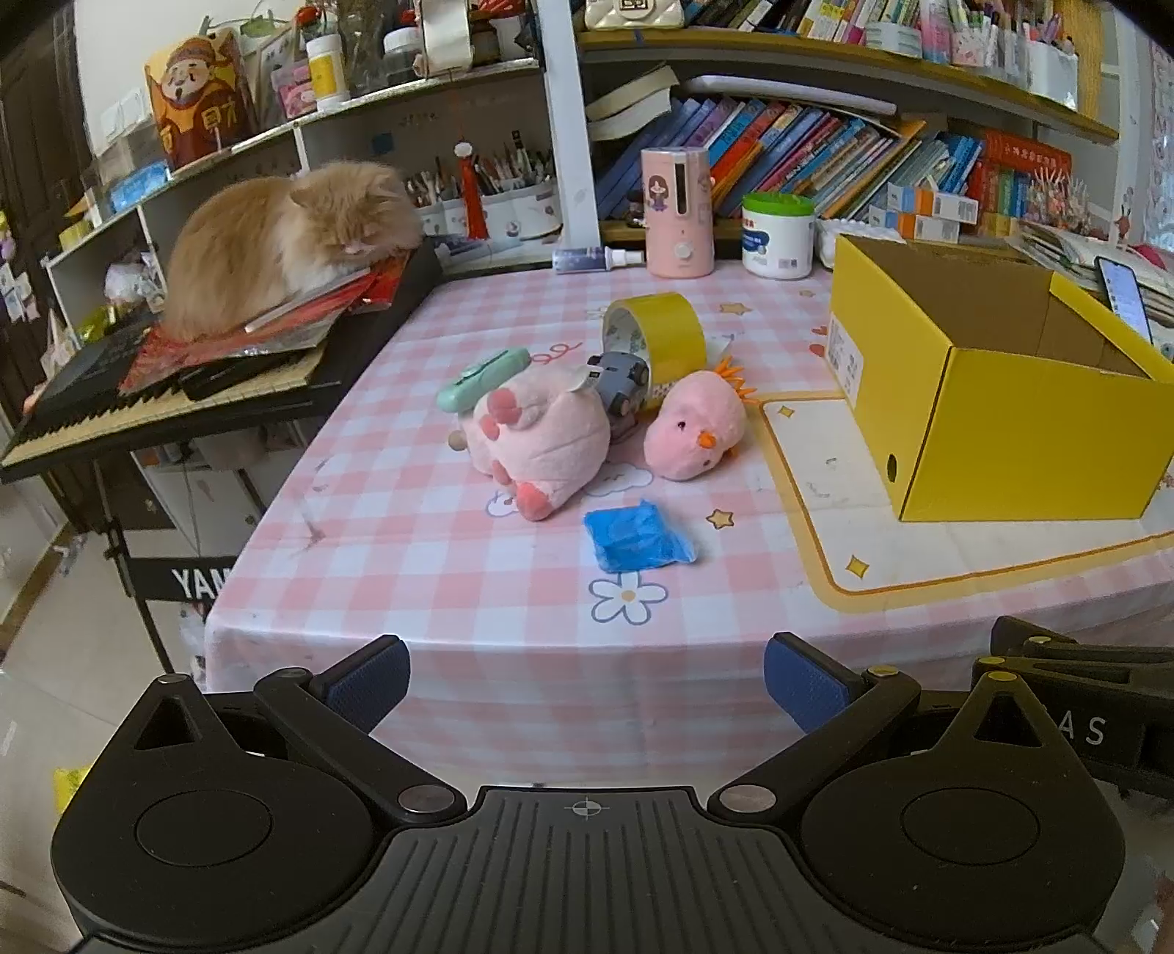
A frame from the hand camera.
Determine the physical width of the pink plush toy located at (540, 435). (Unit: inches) Around 3.2 inches
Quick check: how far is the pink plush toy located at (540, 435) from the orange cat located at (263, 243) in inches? Around 21.4 inches
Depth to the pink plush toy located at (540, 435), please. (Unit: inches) Around 12.0 inches
